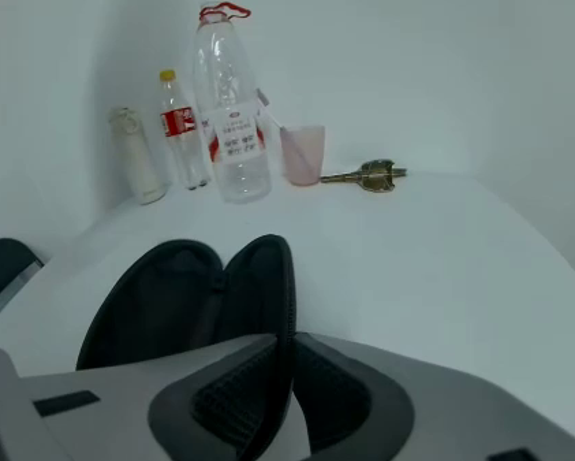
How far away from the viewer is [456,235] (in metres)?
0.218

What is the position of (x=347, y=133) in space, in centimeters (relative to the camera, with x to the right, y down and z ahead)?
(11.2, -18.2, 35.5)

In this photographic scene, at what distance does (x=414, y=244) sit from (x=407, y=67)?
307mm

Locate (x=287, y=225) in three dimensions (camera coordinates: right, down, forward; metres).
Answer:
(0.000, -0.008, 0.280)

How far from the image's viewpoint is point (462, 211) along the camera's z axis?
25.5cm

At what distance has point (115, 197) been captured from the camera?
0.476 meters

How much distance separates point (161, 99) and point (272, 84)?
0.235 metres

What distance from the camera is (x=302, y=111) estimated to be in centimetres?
34.6

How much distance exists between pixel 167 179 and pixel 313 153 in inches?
14.05

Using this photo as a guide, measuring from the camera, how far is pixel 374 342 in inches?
5.53

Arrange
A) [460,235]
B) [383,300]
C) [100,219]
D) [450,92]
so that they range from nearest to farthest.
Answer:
1. [383,300]
2. [460,235]
3. [450,92]
4. [100,219]

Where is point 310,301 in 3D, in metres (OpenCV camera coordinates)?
(0.021, 0.065, 0.180)

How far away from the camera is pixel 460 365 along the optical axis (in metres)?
0.109

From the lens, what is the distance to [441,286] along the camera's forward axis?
0.168 meters

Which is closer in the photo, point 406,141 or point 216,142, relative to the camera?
point 216,142

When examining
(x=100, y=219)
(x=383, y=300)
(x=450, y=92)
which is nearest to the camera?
(x=383, y=300)

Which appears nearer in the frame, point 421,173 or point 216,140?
point 216,140

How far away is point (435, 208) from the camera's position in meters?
0.269

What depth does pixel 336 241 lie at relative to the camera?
0.241 metres

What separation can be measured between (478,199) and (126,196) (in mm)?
799

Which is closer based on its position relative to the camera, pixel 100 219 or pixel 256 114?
pixel 256 114

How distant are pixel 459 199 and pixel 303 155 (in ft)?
0.904

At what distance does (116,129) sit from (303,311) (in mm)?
460
